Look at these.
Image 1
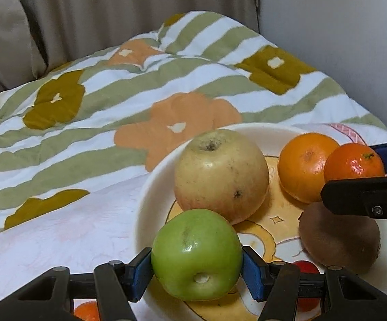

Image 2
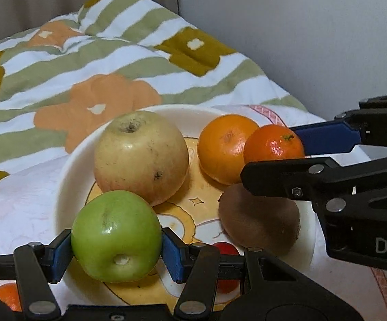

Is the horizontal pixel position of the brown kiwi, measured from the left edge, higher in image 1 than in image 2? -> yes
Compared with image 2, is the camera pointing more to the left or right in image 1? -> left
